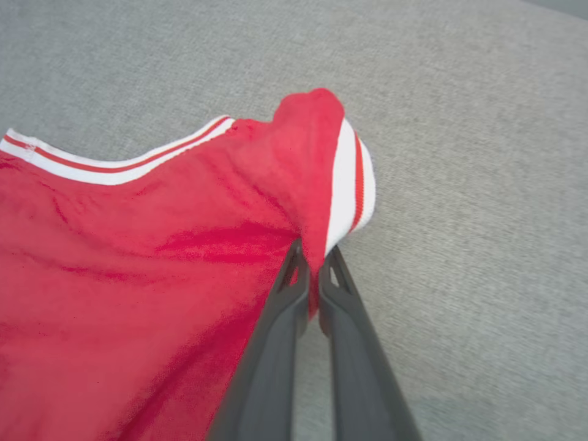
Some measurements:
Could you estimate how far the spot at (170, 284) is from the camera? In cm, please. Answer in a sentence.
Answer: The distance from the camera to the spot at (170, 284) is 15.3 cm.
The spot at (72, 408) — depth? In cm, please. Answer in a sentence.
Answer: The distance from the camera to the spot at (72, 408) comes out to 14.0 cm.
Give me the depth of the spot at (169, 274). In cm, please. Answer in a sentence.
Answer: The range from the camera to the spot at (169, 274) is 15.3 cm.
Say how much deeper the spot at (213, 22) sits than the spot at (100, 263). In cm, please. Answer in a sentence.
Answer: The depth offset of the spot at (213, 22) relative to the spot at (100, 263) is 5.1 cm.
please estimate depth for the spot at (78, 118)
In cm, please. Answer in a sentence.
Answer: The distance from the camera to the spot at (78, 118) is 19.8 cm.
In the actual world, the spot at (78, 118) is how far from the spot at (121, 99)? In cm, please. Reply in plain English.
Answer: Straight-line distance, the spot at (78, 118) to the spot at (121, 99): 3.2 cm.
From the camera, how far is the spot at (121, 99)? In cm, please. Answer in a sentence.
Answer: In this image, the depth of the spot at (121, 99) is roughly 19.8 cm.
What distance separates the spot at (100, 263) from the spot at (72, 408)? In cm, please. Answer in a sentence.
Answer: Between the spot at (100, 263) and the spot at (72, 408), the distance is 6.9 cm.
